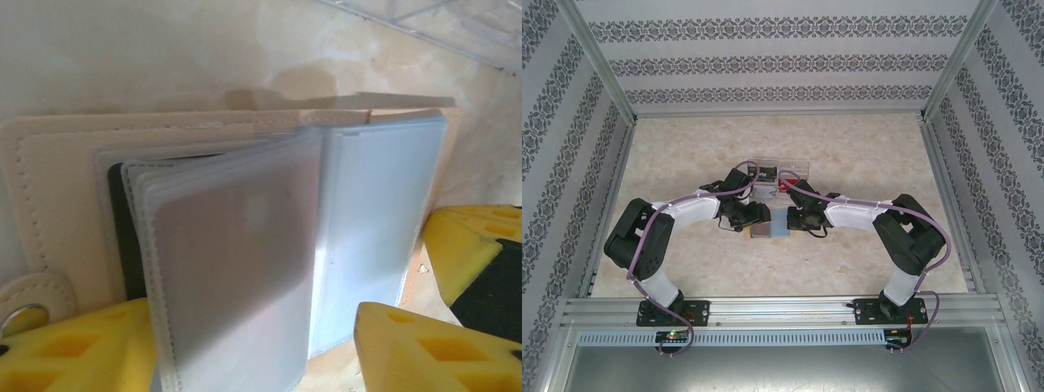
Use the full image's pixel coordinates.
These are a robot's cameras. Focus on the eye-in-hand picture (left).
[request] Along the gripper frame's vertical axis, how far is the card holder near (49, 188) from where the gripper points (centimeters)? Round it.
[reply] 4 centimeters up
[request] From the camera, how far is the card holder near (49, 188) (centimeters)? Round it.
[reply] about 7 centimeters
[request] the black card near (122, 237) less than 2 centimeters from the end effector fingertips
[reply] nope
